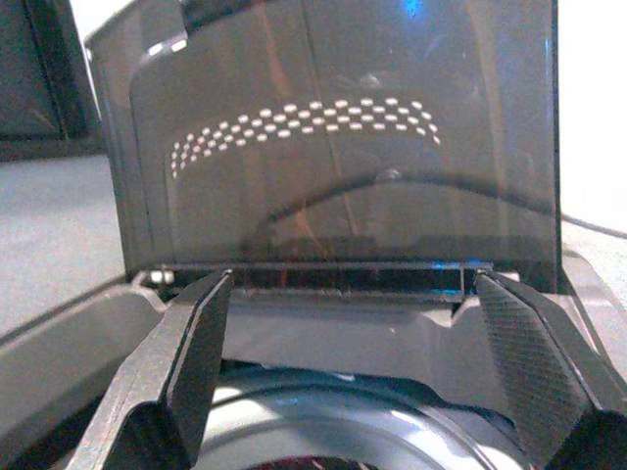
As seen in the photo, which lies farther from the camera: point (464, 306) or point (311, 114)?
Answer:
point (311, 114)
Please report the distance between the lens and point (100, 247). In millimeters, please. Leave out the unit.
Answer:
581
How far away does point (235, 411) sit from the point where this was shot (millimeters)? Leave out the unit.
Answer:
411
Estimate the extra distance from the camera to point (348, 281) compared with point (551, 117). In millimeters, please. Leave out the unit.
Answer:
81
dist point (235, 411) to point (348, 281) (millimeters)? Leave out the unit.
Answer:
195
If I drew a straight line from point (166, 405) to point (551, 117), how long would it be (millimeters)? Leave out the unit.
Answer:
287
